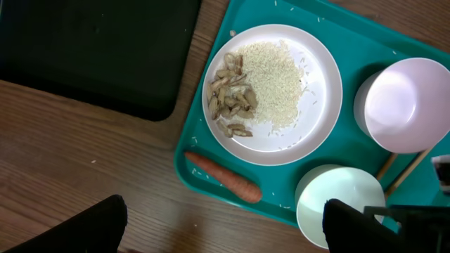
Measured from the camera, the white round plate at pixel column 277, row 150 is 332 mm away.
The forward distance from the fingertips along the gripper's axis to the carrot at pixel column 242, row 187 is 178 mm.
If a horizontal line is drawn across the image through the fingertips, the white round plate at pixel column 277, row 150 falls above it.
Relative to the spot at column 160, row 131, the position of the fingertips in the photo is lower.
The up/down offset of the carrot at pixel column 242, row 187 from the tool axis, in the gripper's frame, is 143 mm down.
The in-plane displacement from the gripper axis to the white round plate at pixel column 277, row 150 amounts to 75 mm right and 104 mm down.
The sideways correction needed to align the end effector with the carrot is 24 mm right.
